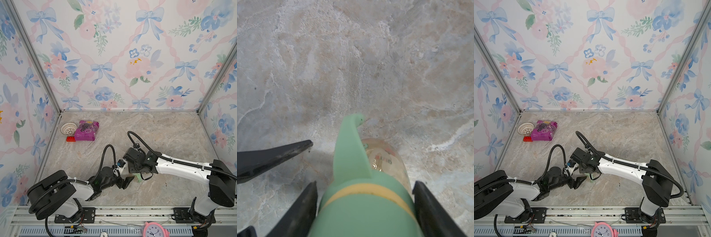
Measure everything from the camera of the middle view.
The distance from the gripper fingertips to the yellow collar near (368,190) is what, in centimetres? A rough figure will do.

3

